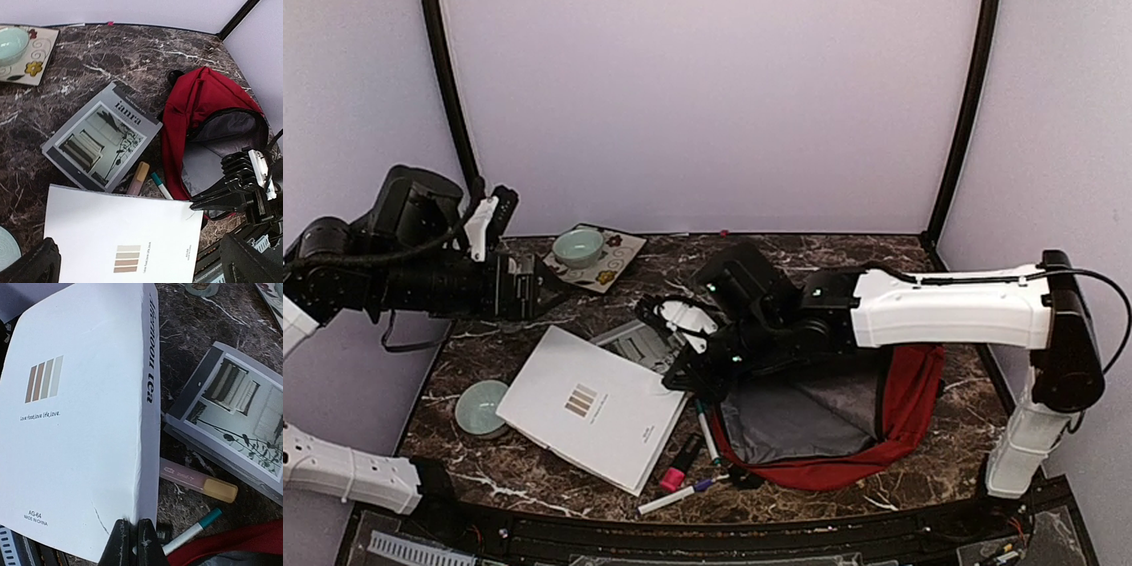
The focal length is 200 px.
Query: Which object, the point at (140, 332) or the teal pen at pixel (194, 531), has more distance to the camera? Tell me briefly.
Result: Farther: the teal pen at pixel (194, 531)
Query: Need depth of the point at (115, 463) from the camera. Tell me briefly.
Result: Roughly 101 mm from the viewpoint.
Query: how about the pink highlighter at pixel (197, 480), is it farther than 100 mm from the camera
Yes or no?
Result: yes
Query: i need the depth for the point at (13, 356)
Answer in a sentence.
Result: Its depth is about 165 mm.
Query: Which is further into the scene, the point at (272, 306) or the point at (131, 438)? Answer in a sentence.
Result: The farther one is the point at (272, 306).
